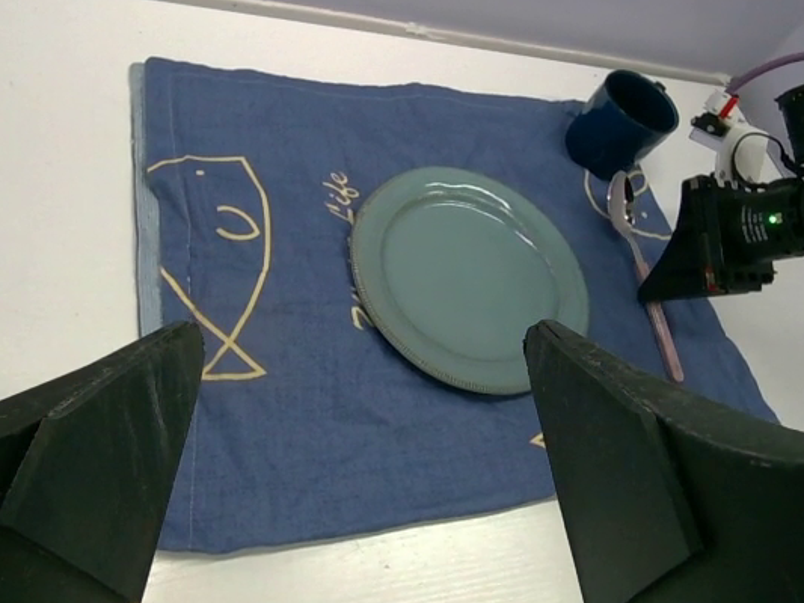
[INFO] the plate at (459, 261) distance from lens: 51.3 cm
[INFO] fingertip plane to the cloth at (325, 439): 7.6 cm
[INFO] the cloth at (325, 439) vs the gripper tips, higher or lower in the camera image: lower
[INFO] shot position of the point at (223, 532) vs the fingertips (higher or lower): lower
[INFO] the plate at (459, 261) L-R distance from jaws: 6.9 cm to the right
